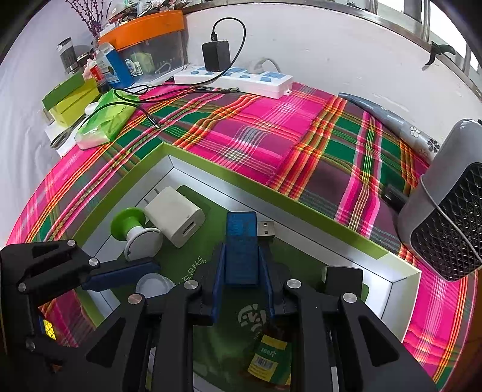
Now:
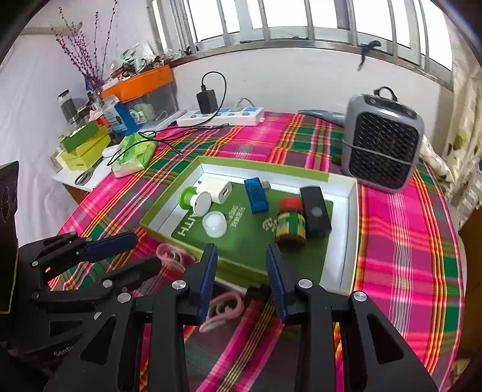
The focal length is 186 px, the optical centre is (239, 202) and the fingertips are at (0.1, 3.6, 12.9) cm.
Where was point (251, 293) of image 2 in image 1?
out of view
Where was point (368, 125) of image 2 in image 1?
[470, 187]
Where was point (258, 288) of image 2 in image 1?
out of view
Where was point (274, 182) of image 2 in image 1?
[285, 226]
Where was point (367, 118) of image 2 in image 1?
[474, 176]
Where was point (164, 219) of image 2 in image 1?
[100, 244]
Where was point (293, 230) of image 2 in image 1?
[277, 379]
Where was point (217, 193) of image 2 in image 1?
[173, 229]
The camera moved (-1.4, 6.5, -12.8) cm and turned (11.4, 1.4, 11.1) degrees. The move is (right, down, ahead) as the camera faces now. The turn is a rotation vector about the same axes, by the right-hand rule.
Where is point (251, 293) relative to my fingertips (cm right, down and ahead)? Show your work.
Same point in image 1: out of view, so can't triangulate
Depth by eye: about 15.1 cm
Right of the camera: about 1.0 cm
Down from the camera: about 8.1 cm
Offset = (right, down, depth) - fingertips = (1.0, 8.1, 15.1) - (0.1, 3.6, 12.9) = (0.9, 4.5, 2.2) cm
Between the fingers? no
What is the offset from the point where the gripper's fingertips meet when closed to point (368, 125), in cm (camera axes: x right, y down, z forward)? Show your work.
Same point in image 1: (470, 187)
Lens distortion: too large to triangulate
Depth by eye: about 17.2 cm
Right of the camera: about 15.8 cm
Down from the camera: about -9.4 cm
Offset = (right, down, depth) - fingertips = (15.8, -9.4, 17.2) - (0.1, 3.6, 12.9) = (15.7, -13.0, 4.3) cm
Between the fingers? no
